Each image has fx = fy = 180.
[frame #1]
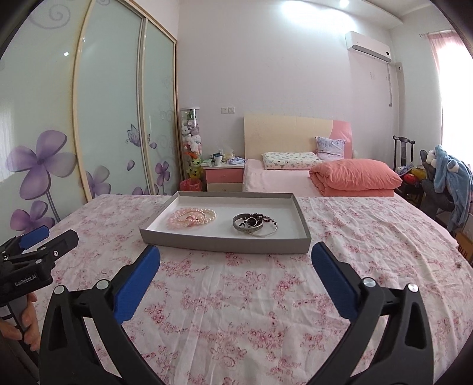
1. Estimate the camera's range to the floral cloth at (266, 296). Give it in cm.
about 22 cm
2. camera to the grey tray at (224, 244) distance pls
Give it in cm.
about 30 cm
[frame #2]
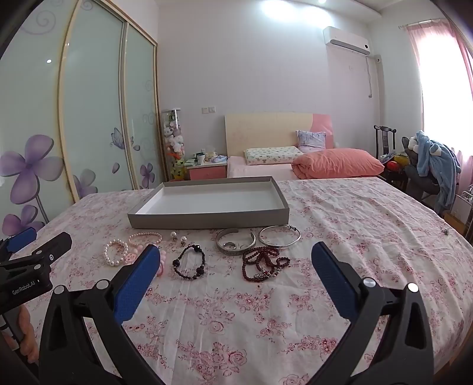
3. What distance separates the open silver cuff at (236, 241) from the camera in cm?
about 30 cm
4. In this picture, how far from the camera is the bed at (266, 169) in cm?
about 177 cm
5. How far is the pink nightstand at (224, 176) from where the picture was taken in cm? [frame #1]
about 210 cm
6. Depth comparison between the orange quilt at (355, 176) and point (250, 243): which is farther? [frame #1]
the orange quilt at (355, 176)
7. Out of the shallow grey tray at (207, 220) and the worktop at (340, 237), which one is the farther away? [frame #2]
the shallow grey tray
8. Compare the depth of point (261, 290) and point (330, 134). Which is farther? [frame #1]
point (330, 134)
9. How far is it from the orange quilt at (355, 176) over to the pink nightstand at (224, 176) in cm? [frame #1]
about 141 cm
